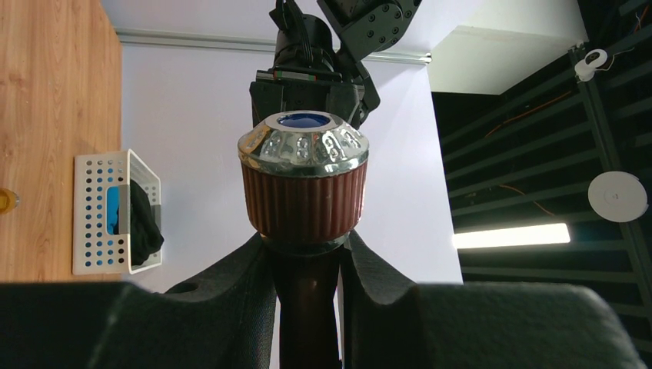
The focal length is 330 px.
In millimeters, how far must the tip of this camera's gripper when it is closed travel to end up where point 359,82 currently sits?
224

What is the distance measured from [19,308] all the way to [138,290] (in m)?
0.011

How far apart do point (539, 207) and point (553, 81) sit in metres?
0.725

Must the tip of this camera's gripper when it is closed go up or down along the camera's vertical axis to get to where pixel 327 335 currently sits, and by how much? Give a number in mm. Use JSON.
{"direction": "down", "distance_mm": 30}

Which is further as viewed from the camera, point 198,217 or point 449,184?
point 449,184

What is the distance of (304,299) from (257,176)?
4.3cm

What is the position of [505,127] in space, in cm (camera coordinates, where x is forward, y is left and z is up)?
(214.8, -119.3, 35.7)

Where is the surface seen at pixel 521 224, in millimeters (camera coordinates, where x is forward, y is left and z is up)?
(2100, -1271, -265)

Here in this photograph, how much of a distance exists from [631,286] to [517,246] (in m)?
0.611

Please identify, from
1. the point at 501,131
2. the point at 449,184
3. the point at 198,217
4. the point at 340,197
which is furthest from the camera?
the point at 449,184

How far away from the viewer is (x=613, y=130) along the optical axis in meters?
1.525

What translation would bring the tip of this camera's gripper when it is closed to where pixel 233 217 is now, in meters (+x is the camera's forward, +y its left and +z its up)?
(0.716, 0.228, -0.071)

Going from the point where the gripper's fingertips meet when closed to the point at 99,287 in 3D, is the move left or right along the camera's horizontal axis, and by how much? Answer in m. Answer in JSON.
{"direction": "left", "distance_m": 0.018}

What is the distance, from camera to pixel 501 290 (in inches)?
1.36

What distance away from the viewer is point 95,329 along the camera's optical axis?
0.104 feet

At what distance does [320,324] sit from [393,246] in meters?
0.890

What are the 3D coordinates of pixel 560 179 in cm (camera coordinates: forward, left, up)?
(182.1, -131.8, 1.7)

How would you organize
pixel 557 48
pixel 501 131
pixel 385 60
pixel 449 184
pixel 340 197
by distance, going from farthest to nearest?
pixel 449 184, pixel 501 131, pixel 557 48, pixel 385 60, pixel 340 197

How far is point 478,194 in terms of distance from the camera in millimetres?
2449

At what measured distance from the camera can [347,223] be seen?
0.099 m

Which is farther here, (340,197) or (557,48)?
(557,48)

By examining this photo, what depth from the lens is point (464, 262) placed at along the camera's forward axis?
2607 millimetres

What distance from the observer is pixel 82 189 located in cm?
52.8

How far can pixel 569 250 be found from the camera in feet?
5.896

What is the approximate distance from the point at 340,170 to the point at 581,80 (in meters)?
1.974

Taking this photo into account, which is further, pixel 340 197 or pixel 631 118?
pixel 631 118

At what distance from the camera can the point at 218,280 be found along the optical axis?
78 millimetres
